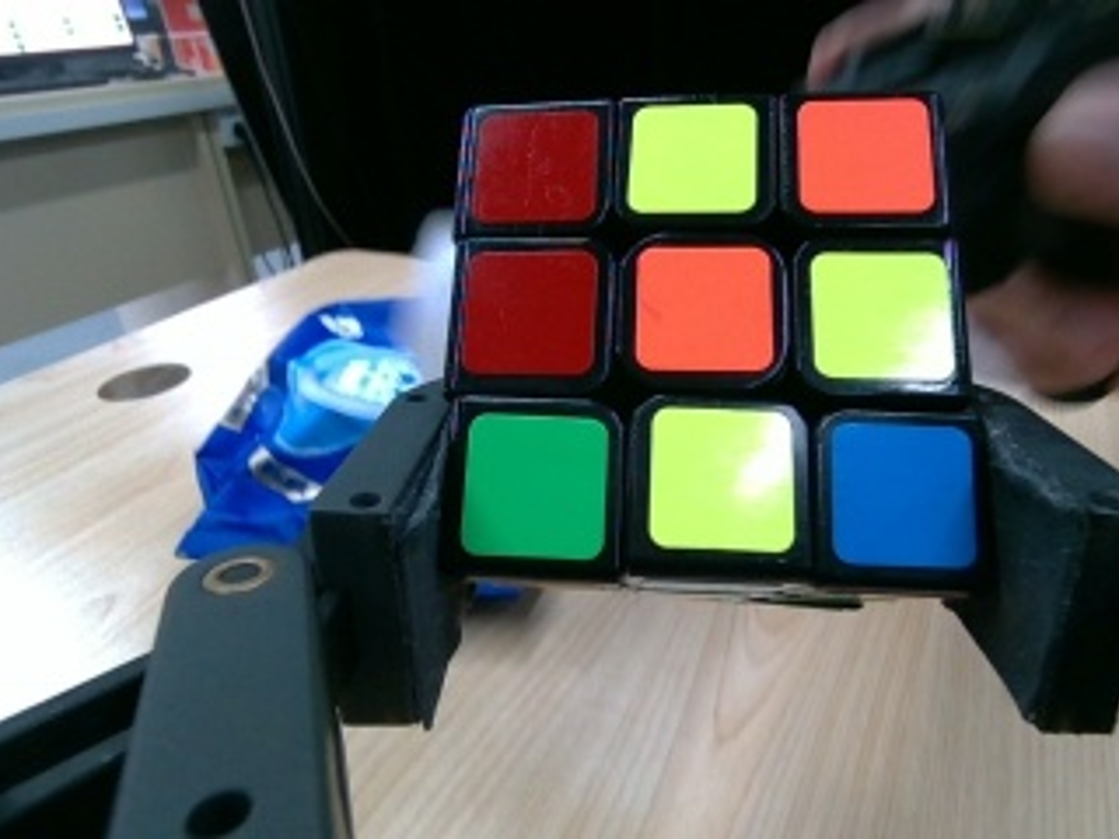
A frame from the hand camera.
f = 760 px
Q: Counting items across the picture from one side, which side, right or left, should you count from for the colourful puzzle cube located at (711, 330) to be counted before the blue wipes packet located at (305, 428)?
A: right
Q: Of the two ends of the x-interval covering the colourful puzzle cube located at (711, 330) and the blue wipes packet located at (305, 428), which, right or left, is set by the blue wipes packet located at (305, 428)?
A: left
